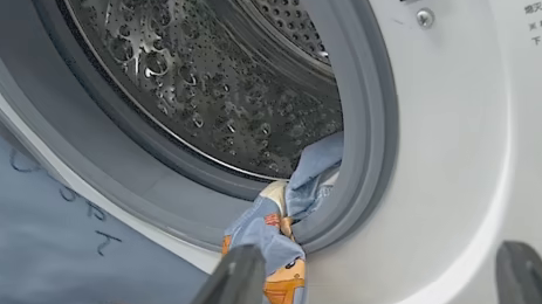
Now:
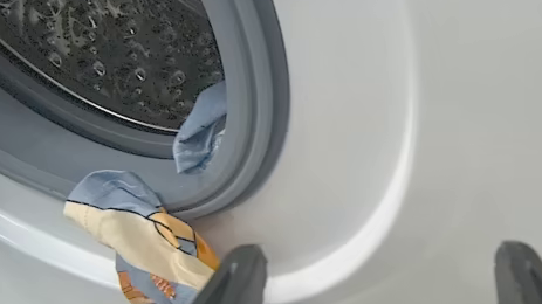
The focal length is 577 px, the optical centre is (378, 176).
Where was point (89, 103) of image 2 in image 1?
[196, 150]
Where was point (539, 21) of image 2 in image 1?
out of view
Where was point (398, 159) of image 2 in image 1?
[489, 213]
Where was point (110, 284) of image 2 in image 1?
out of view
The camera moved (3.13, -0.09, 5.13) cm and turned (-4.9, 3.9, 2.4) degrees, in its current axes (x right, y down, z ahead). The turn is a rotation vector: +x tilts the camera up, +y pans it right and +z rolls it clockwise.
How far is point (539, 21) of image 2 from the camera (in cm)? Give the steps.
In image 1: out of view, so can't triangulate
Depth ≈ 19.7 cm
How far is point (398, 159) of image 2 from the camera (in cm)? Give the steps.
In image 1: (489, 213)
Lens distortion: small
Corrected for the turn = (489, 213) rotated by (4.9, -3.9, -2.4) degrees = (449, 160)
Shift in x = 449 - 398 = 51 px
Pixels from centre = 449 - 378 = 71 px
Depth = (focal length × move right - pixels from centre × move ahead) / shift = (577 × 3.13 - 71 × 5.13) / 51 = (1806.01 - 364.23) / 51 = 1441.78 / 51 = 28.3 cm
